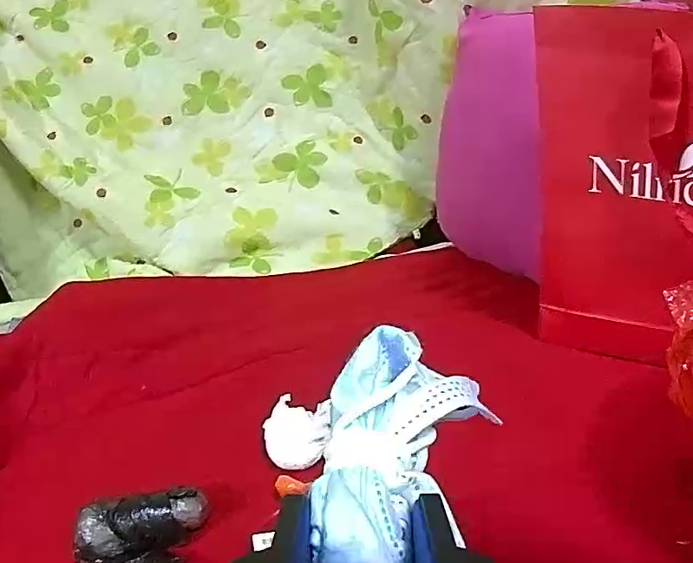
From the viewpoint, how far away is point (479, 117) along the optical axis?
2.155 feet

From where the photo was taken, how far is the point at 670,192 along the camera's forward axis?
1.274 ft

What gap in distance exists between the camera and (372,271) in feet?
2.54

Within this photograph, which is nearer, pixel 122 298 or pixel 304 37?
pixel 122 298

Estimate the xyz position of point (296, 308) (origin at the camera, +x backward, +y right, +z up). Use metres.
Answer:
(-0.707, -0.067, -0.035)

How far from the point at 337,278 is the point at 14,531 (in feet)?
1.76

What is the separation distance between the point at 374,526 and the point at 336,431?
1.12 inches

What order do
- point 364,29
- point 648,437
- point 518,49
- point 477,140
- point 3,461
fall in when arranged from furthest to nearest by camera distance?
1. point 364,29
2. point 477,140
3. point 518,49
4. point 3,461
5. point 648,437

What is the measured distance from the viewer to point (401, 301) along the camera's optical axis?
663mm

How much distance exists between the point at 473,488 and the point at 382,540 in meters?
0.29

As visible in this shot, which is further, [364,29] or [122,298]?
[364,29]

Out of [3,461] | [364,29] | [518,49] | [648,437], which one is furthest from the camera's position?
[364,29]

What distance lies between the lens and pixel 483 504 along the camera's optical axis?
13.57 inches

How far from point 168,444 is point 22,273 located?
0.74 meters

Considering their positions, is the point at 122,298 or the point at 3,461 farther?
the point at 122,298

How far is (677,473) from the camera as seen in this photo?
324 mm

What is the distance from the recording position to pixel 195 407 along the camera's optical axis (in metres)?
0.54

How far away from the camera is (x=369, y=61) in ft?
3.09

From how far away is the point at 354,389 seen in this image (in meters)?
0.14

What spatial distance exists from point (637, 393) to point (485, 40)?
1.636 ft

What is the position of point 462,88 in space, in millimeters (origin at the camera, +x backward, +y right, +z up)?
(-694, 157, 271)

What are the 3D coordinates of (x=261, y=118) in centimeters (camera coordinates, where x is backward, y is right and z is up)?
(-98.5, -16.1, 31.7)

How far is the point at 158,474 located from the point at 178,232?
0.52 metres
